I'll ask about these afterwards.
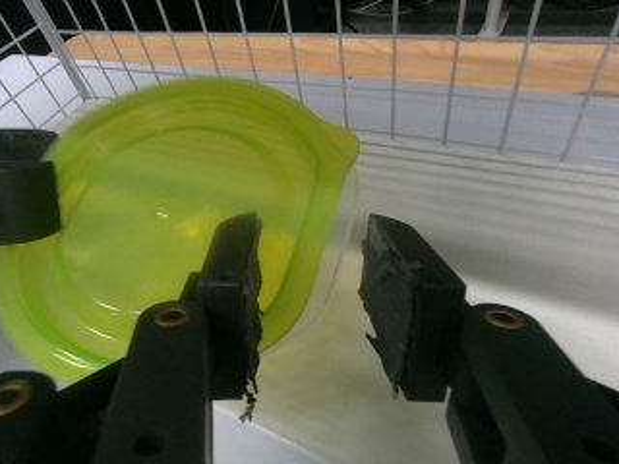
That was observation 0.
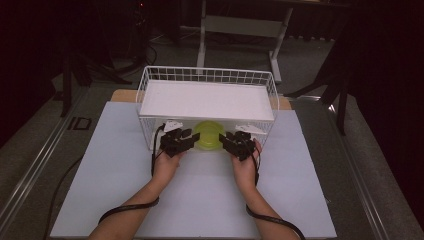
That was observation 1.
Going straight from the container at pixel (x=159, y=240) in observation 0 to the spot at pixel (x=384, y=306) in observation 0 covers 7.4 cm.
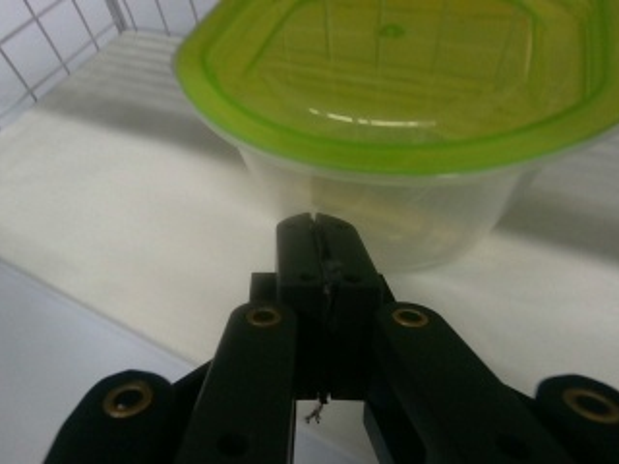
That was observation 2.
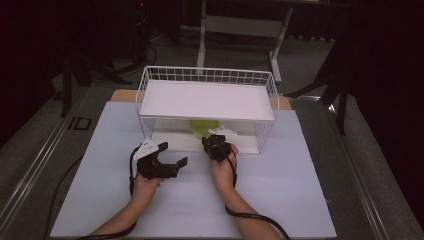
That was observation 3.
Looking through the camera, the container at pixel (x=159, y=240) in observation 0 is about 13.0 cm away.
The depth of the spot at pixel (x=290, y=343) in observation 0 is 15.9 cm.
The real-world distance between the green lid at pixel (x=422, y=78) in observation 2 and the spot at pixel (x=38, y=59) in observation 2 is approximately 24.9 cm.
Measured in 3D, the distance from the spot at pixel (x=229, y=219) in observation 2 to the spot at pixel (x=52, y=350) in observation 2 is 7.8 cm.
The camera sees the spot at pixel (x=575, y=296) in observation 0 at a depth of 15.6 cm.
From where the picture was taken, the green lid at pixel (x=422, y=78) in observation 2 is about 19.0 cm away.
